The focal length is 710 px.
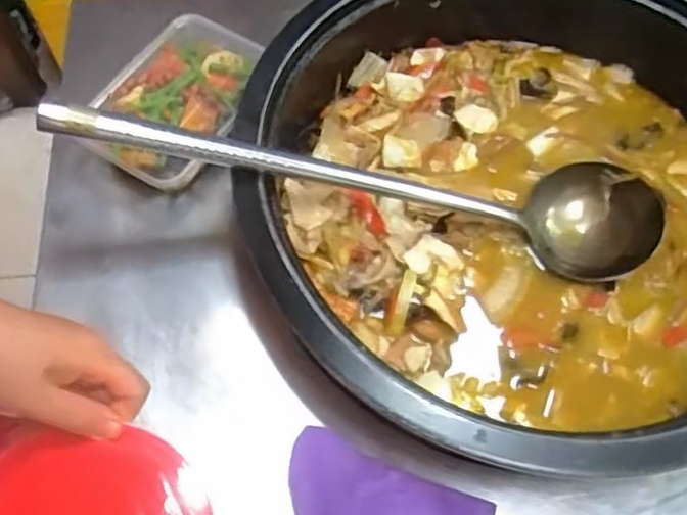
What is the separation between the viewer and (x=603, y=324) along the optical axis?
0.605 metres

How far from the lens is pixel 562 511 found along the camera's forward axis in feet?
1.653

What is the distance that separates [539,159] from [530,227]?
0.257 ft

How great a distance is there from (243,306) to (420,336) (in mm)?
151

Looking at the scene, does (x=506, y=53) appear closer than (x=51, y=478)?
No

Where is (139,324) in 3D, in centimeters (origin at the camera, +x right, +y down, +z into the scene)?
(-16.2, 5.3, 56.4)

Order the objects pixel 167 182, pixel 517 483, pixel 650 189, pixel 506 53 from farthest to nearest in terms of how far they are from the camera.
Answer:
pixel 506 53 > pixel 650 189 > pixel 167 182 > pixel 517 483

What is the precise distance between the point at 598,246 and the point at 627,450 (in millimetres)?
232

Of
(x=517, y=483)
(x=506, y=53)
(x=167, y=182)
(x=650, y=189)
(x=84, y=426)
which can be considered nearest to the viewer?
(x=84, y=426)

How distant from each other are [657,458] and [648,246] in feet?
0.792

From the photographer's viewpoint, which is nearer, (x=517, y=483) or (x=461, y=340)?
(x=517, y=483)

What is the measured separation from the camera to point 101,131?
0.513m

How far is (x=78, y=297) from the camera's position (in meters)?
0.567

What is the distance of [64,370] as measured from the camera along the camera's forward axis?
1.470ft

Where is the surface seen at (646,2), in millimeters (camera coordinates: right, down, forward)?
(280, -235, 656)

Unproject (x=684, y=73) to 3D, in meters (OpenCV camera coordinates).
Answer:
(0.325, -0.176, 0.678)

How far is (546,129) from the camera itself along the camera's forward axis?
2.293ft

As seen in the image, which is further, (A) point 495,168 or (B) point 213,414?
(A) point 495,168

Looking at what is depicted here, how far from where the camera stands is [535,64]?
2.412 feet

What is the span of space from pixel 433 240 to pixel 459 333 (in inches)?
3.44

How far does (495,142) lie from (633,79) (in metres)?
0.163

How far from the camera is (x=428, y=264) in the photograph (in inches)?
24.63

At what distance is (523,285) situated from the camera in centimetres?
62.7
